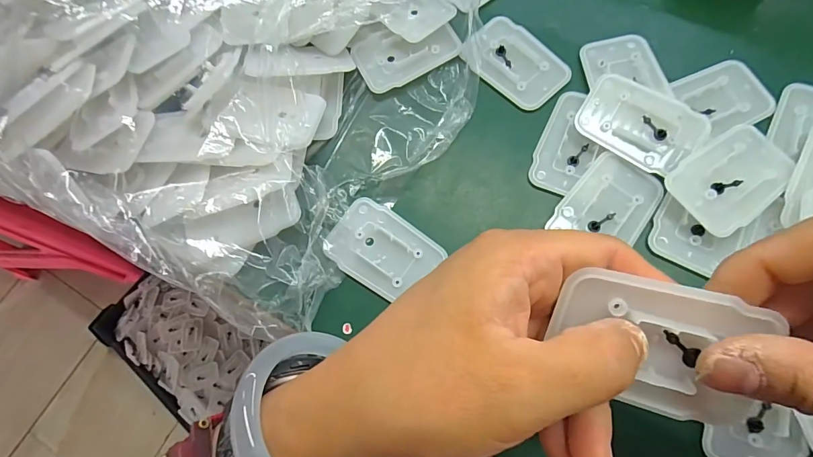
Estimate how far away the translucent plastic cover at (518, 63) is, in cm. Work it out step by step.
Opposite edges: (478, 31), (552, 96)
Real size ≈ 6.5 cm
Apparent size = √((552 − 478)² + (96 − 31)²) = 98 px
Focal length ≈ 410 px
Depth = focal length × real size / apparent size = 410 × 6.5 / 98 = 27.2 cm
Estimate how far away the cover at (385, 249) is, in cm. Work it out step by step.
Opposite edges: (341, 216), (425, 276)
Real size ≈ 6.0 cm
Apparent size = √((425 − 341)² + (276 − 216)²) = 103 px
Depth = focal length × real size / apparent size = 410 × 6.0 / 103 = 23.9 cm
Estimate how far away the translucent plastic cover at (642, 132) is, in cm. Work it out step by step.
Opposite edges: (590, 90), (695, 151)
Real size ≈ 7.1 cm
Apparent size = √((695 − 590)² + (151 − 90)²) = 121 px
Depth = focal length × real size / apparent size = 410 × 7.1 / 121 = 24.1 cm
